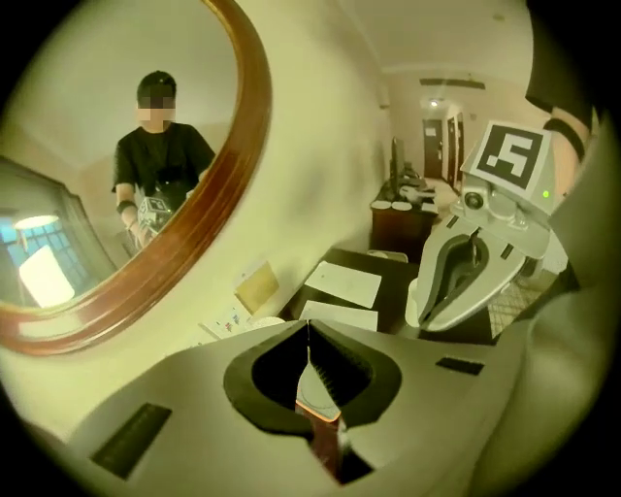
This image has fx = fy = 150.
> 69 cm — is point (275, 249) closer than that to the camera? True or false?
true
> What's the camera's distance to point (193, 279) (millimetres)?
213
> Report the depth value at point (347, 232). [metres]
0.741
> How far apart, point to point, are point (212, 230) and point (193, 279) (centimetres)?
9.3
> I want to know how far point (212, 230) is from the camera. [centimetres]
21.1
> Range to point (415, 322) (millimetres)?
262
